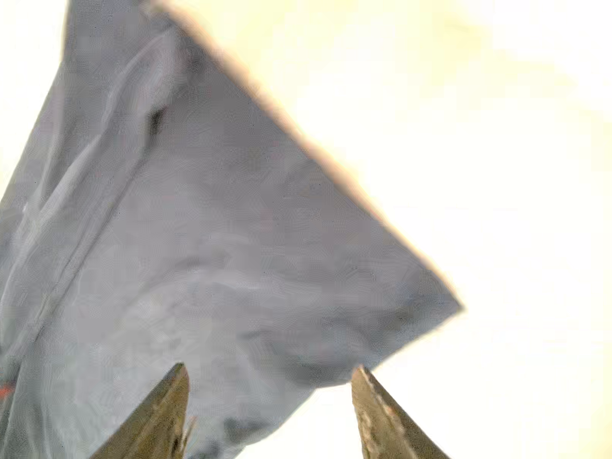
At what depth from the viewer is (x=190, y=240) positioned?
0.671 ft

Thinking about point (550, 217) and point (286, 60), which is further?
point (286, 60)

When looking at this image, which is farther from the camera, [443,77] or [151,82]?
[151,82]

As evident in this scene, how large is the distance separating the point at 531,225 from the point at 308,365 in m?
0.156

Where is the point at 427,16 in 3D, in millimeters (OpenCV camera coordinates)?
(66, -110, 152)

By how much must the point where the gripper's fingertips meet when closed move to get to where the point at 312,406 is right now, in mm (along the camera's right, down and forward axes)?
(15, 73, 101)

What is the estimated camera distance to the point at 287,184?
18.0 cm

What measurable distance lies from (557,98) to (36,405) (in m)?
0.588

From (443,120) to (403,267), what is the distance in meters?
0.082

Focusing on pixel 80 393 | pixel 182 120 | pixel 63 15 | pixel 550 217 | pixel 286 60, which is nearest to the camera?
pixel 550 217

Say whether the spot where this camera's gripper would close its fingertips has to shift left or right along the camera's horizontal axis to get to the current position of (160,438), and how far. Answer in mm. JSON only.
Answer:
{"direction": "left", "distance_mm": 31}

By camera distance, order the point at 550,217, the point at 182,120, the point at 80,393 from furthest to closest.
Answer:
the point at 80,393 > the point at 182,120 > the point at 550,217

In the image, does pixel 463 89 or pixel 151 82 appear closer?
pixel 463 89

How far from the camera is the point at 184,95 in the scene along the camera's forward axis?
192 mm

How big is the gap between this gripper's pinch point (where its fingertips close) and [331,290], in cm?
9.1

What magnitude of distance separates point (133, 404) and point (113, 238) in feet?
0.542

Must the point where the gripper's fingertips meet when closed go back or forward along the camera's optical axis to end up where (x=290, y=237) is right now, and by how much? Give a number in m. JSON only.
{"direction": "forward", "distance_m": 0.088}

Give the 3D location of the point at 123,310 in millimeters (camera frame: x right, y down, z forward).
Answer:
(-184, 75, 237)

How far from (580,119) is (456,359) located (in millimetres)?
133

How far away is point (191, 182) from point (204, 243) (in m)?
0.047

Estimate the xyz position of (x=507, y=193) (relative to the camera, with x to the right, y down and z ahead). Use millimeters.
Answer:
(107, -18, 152)

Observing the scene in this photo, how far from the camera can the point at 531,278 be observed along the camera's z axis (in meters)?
0.154

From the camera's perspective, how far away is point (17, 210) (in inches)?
10.66

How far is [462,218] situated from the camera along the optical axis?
15.9 cm

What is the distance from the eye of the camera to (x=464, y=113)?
15.3cm

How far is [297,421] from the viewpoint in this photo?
0.658 feet

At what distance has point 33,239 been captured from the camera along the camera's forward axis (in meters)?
0.267
